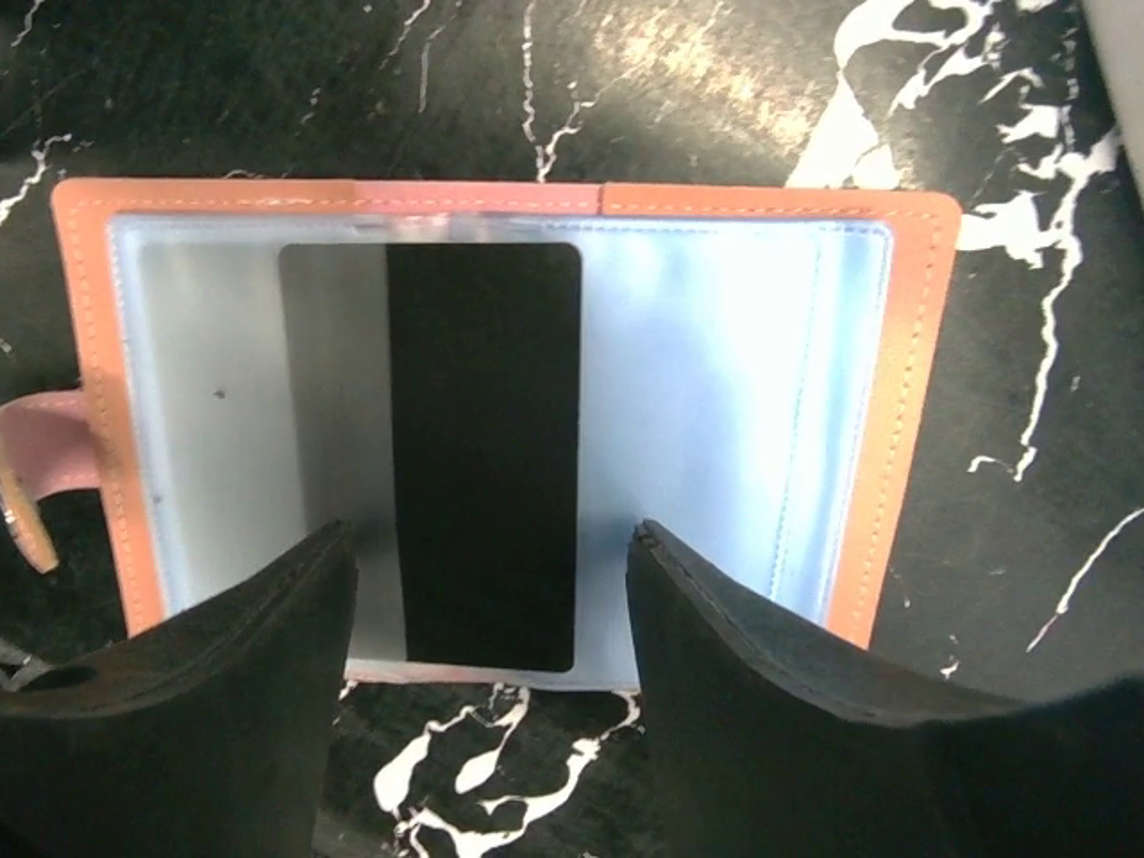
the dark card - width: 0.036 metres
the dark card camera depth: 0.152 metres
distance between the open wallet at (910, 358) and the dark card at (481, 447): 0.081 metres
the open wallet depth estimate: 0.140 metres
